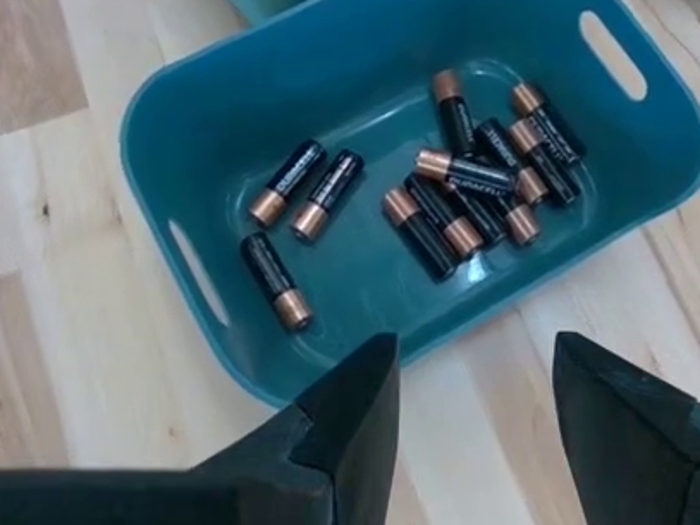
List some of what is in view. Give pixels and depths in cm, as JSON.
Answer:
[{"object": "blue bin", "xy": [198, 131], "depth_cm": 25.4}]

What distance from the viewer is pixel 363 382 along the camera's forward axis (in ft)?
0.269

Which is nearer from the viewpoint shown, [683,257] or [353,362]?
[353,362]

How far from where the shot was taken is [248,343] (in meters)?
0.220

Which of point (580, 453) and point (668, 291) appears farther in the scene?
point (668, 291)

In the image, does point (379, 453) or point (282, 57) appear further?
point (282, 57)

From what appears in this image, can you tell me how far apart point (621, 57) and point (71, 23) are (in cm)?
29.3

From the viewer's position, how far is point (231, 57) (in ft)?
0.760

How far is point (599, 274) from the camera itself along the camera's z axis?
267 mm

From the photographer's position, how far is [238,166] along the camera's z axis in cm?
28.6

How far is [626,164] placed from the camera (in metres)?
0.245

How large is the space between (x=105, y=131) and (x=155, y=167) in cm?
9.8

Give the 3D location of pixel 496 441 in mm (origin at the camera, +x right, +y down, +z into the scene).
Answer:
(67, 82, 249)

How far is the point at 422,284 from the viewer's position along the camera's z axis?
0.268m

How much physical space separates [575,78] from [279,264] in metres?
0.167

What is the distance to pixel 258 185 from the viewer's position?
288 millimetres

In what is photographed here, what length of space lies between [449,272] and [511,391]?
2.48 inches

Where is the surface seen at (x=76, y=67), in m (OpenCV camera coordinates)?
(-0.145, -0.104, 0.319)
